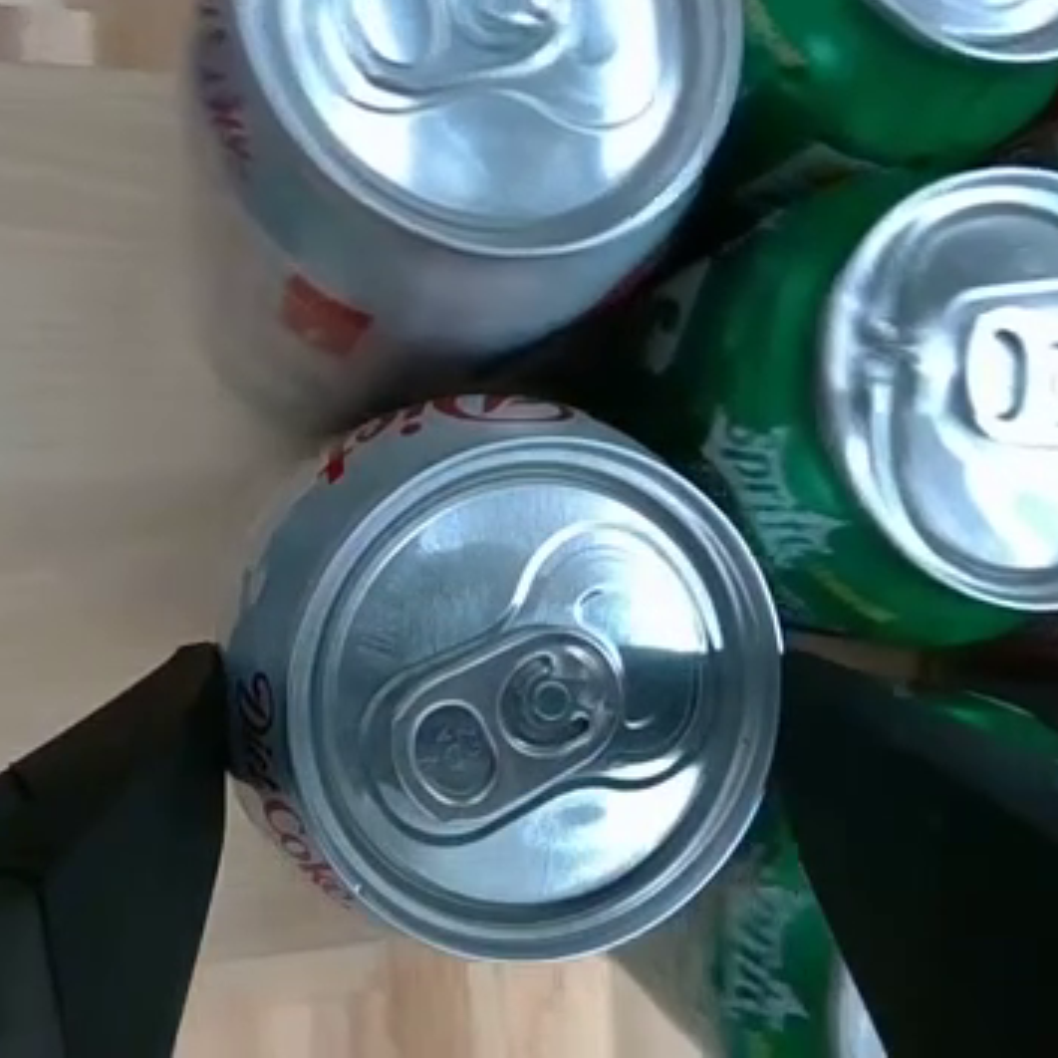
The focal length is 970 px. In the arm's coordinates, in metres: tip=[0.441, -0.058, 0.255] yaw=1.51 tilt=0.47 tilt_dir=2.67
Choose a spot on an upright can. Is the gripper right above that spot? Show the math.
Upright can: at (500, 679)
Going straight down, the gripper lands at: (527, 684)
Offset right in the picture ≈ -0.007 m
Offset up in the picture ≈ 0.002 m
Picture right, in the arm's axes = (cos(yaw), sin(yaw)) = (cos(1.51), sin(1.51)) = (0.061, 0.998)
Picture up, in the arm's axes = (-sin(yaw), cos(yaw)) = (-0.998, 0.061)
Move = offset right * picture right + offset up * picture up = -0.007 * (0.061, 0.998) + 0.002 * (-0.998, 0.061) = (-0.002, -0.007) m
Goal = tip + move = (0.441, -0.058) + (-0.002, -0.007) = (0.439, -0.065) m
Length of the move = sqrt((-0.002)^2 + (-0.007)^2) = 0.007 m
Lined up (within 0.02 m)? 0.007 < 0.02, so yes
